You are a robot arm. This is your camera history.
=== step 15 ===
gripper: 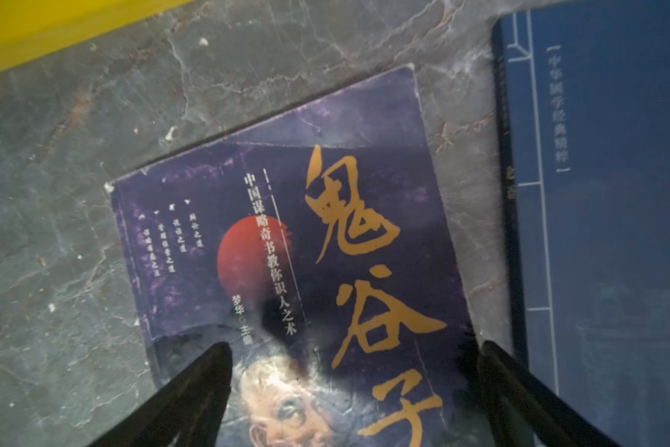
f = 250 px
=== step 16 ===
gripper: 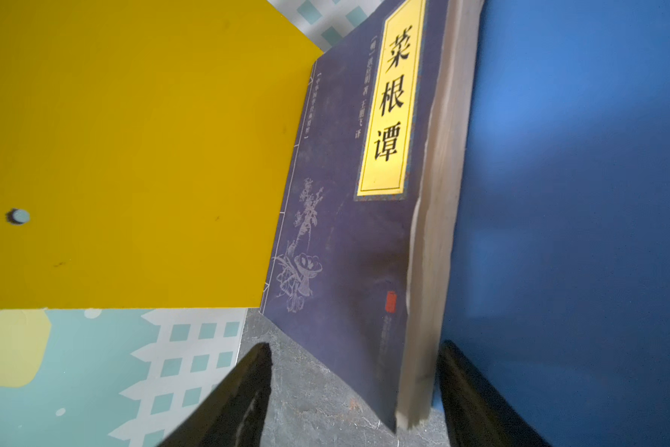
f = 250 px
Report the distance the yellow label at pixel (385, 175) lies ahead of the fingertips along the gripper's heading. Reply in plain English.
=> Projected onto the approach axis, the distance from the fingertips to the yellow label at pixel (385, 175) comes to 5.3cm.
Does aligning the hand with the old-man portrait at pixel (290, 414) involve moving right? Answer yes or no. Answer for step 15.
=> No
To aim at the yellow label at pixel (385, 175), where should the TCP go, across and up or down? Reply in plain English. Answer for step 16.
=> Lining the jaws up with the yellow label at pixel (385, 175) requires a translation of 1.3cm right and 5.2cm up.
